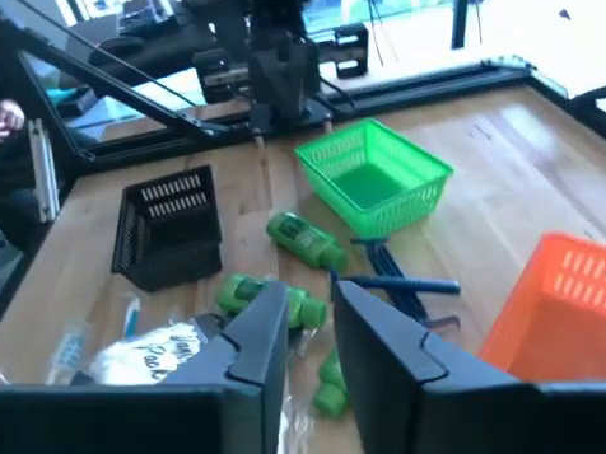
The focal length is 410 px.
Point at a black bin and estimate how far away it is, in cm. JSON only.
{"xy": [168, 232], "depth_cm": 50.7}
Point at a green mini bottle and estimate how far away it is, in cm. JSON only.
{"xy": [332, 391], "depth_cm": 29.5}
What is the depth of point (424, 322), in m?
0.33
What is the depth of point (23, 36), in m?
0.52
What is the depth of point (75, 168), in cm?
64.8
